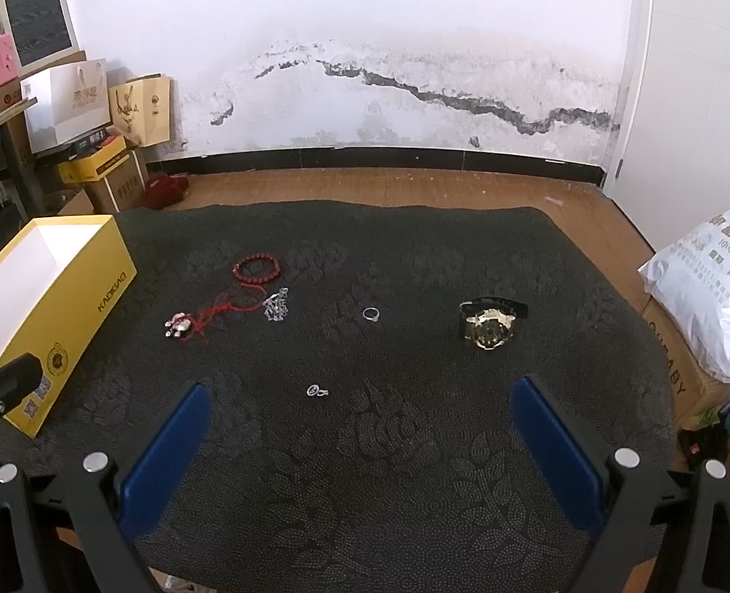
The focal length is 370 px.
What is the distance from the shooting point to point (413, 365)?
378 millimetres

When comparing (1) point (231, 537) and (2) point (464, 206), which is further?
(2) point (464, 206)

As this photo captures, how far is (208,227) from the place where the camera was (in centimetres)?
57.1

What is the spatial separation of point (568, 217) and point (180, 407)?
5.408 ft

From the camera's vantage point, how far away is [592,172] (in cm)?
159.3

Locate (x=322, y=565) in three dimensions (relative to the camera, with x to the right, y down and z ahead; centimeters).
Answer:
(-3.3, 21.6, 23.4)

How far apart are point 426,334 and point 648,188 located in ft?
5.068

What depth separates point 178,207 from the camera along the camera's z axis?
149.4 cm

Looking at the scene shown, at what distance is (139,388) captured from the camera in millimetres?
348

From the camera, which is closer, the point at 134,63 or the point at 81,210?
the point at 81,210

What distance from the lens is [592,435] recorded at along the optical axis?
76 mm

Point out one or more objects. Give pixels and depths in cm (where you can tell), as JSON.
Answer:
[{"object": "red bead bracelet", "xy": [258, 268]}, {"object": "black-and-gold watch", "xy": [490, 328], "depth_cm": 36.7}, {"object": "yellow box", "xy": [80, 301], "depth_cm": 36.4}, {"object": "smaller silver ring", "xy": [316, 391]}]

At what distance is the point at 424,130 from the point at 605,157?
99.1 centimetres

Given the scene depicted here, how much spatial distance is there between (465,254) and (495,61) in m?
1.318

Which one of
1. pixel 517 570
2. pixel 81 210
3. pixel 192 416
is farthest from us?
pixel 81 210

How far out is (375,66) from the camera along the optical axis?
1357 millimetres

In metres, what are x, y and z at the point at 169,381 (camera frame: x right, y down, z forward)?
(-0.215, 0.096, 0.358)

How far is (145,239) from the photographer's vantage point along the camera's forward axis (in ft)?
1.820
